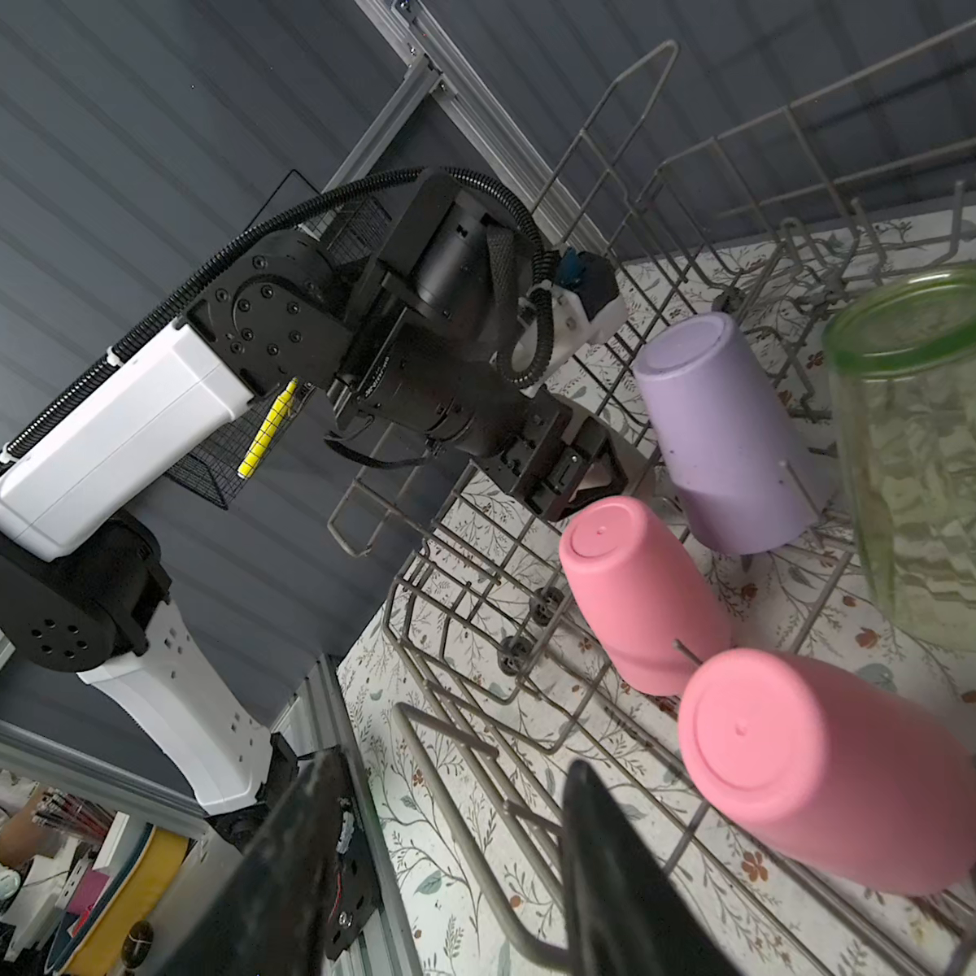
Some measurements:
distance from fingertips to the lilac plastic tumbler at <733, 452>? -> 278 mm
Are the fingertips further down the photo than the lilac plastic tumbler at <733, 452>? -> yes
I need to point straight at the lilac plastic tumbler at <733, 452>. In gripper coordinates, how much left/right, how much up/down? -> 159 mm right, 39 mm down
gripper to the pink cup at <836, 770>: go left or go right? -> right
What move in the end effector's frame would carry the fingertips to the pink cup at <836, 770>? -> 128 mm right, 75 mm down, 61 mm forward
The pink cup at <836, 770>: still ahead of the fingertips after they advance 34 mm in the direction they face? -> yes
